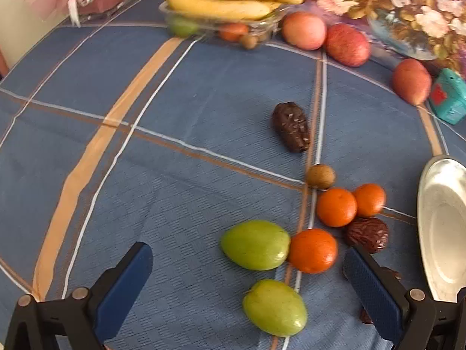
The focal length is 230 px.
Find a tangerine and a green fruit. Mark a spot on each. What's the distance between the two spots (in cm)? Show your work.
Tangerine: pixel (314, 249), depth ≈ 16.3 cm
Green fruit: pixel (256, 245), depth ≈ 15.8 cm
Gap across the image ≈ 4.5 cm
Depth gap = 16.3 - 15.8 = 0.5 cm
Distance = √(gap across the image² + depth gap²) = √(4.5² + 0.5²) = 4.5 cm
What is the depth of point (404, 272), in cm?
18.8
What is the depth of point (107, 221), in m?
0.178
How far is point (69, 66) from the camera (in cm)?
26.6
